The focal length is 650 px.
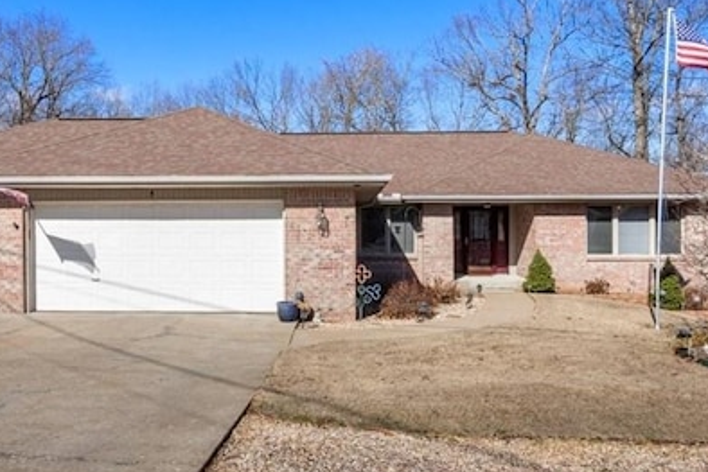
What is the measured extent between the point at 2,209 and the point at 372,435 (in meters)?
9.41

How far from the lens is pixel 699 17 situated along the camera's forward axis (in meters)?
28.7

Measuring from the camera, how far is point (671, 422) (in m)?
6.86

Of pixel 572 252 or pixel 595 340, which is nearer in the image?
pixel 595 340

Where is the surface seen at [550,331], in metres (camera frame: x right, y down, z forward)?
(3.40, 1.64, 12.03)

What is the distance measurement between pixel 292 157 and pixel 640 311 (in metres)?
8.18

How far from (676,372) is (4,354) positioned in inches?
359

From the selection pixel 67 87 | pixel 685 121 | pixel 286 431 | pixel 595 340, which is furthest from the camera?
pixel 67 87

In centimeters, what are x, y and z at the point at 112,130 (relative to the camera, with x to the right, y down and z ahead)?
(-563, -246, 1435)

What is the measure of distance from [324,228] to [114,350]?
15.5 feet

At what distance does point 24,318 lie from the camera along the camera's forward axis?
38.2 ft

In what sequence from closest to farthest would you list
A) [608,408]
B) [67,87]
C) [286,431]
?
[286,431]
[608,408]
[67,87]

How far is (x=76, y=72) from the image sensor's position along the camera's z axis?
3760 cm

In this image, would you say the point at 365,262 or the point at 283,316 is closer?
the point at 283,316

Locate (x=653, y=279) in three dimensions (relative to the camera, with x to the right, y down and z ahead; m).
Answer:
(7.25, 1.01, 17.01)

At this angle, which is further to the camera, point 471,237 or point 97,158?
point 471,237

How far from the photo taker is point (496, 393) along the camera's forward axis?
7605 millimetres

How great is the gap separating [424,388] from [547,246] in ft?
34.5

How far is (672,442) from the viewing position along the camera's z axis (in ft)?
20.7

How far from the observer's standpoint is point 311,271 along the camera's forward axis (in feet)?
41.1

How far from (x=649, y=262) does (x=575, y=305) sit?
372 centimetres

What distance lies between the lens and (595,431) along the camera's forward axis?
21.2 ft

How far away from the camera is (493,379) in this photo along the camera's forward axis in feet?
27.2
